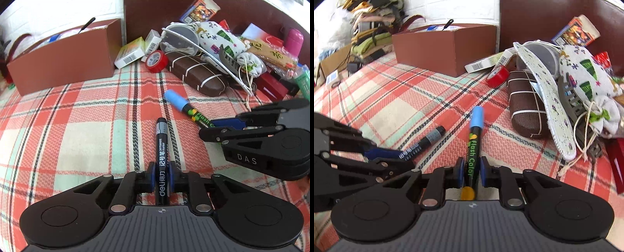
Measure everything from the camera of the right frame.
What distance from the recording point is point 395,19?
441 millimetres

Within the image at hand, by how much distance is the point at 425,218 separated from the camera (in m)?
0.046

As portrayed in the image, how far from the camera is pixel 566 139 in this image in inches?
5.31

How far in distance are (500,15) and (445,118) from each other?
12.31 inches

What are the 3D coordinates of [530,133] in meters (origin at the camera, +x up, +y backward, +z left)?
(-0.009, -0.172, -0.072)

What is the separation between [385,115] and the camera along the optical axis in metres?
0.233

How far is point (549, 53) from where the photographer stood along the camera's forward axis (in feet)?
0.707

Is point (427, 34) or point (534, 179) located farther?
point (427, 34)

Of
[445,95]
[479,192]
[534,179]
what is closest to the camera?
[534,179]

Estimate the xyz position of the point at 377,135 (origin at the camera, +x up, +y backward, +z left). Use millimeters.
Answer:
(-16, -201, 156)

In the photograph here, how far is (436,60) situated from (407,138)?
0.204m

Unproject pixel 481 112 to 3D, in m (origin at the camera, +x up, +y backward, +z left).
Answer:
(0.018, -0.199, -0.012)

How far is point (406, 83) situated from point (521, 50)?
10.10 inches

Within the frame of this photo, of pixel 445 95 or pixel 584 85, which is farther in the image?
pixel 445 95

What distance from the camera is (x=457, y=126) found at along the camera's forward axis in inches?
8.23

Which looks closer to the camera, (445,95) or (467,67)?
(445,95)

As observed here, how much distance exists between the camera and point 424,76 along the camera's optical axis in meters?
0.320

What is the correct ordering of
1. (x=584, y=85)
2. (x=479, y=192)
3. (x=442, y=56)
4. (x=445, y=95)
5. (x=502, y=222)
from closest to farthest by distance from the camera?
(x=502, y=222)
(x=479, y=192)
(x=584, y=85)
(x=445, y=95)
(x=442, y=56)

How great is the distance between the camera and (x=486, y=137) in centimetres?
18.9

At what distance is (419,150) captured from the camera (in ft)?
0.562

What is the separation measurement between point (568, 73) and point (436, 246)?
0.267m

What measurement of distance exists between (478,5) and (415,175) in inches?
17.90

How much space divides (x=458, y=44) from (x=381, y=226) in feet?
0.995
